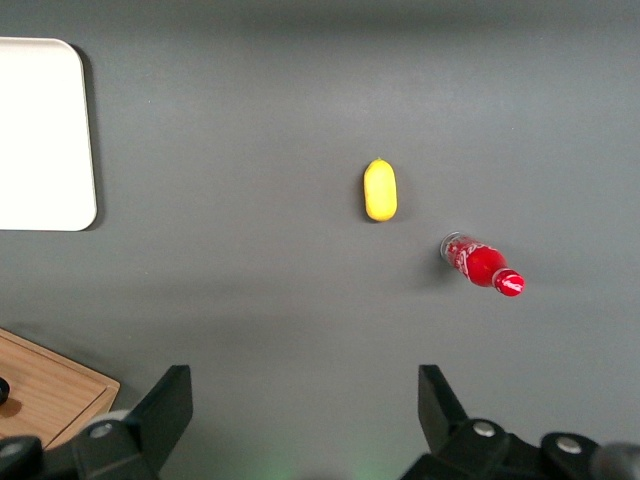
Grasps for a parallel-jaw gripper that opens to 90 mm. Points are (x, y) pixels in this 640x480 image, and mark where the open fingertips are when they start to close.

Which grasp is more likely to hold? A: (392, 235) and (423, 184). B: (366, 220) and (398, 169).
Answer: B

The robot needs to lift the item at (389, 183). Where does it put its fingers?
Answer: [[356, 192], [400, 187]]

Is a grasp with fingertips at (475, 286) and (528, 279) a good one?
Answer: Yes

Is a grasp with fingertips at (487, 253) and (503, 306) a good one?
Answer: Yes

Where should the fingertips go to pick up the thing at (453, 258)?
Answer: [[476, 290], [527, 270]]

